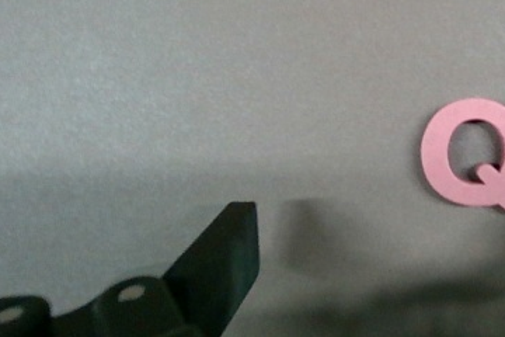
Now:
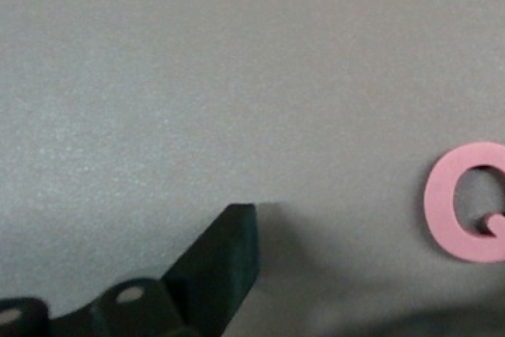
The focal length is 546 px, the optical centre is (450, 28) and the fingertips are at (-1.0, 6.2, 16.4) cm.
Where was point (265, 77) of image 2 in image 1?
[282, 27]
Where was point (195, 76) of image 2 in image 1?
[217, 21]
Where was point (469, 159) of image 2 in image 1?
[464, 113]
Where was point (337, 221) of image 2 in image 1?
[341, 160]
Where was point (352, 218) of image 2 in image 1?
[355, 159]
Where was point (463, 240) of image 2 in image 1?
[455, 186]
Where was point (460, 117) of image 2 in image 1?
[459, 74]
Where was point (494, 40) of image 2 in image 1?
[496, 5]
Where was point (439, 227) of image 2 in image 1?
[433, 173]
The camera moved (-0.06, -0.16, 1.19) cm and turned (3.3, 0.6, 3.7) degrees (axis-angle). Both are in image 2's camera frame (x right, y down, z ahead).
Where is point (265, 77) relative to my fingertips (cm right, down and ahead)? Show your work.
In image 1: (282, 27)
Lens distortion: small, but the point shifts too little to triangulate reliably
Depth by eye ≈ 15.9 cm
Right of the camera = (x - centre x) * depth / focal length = (265 - 450) * 15.9 / 546 = -5.4 cm
Down from the camera = (y - centre y) * depth / focal length = (77 - 28) * 15.9 / 546 = 1.4 cm
Offset = (right, down, depth) - fingertips = (-5.4, 1.4, 15.9) - (-1.0, 6.2, 16.4) = (-4.4, -4.8, -0.5) cm
Would the fingertips close on that exact spot? no
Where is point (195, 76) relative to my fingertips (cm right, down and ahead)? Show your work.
In image 1: (217, 21)
Lens distortion: small
With the camera's turn undone = (217, 21) rotated by (-3.3, -0.6, -3.7) degrees = (211, 68)
Disparity in x = 211 - 195 = 16 px
Pixels from centre = 211 - 450 = -239 px
Depth = (focal length * move right - pixels from centre * move ahead) / disparity = (546 * (-0.06) - (-239) * 1.19) / 16 = (-32.76 - (-284.41)) / 16 = 251.65 / 16 = 15.7 cm
Right of the camera = (x - centre x) * depth / focal length = (195 - 450) * 15.7 / 546 = -7.3 cm
Down from the camera = (y - centre y) * depth / focal length = (76 - 28) * 15.7 / 546 = 1.4 cm
Offset = (right, down, depth) - fingertips = (-7.3, 1.4, 15.7) - (-1.0, 6.2, 16.4) = (-6.3, -4.8, -0.7) cm
Would the fingertips close on that exact spot? no
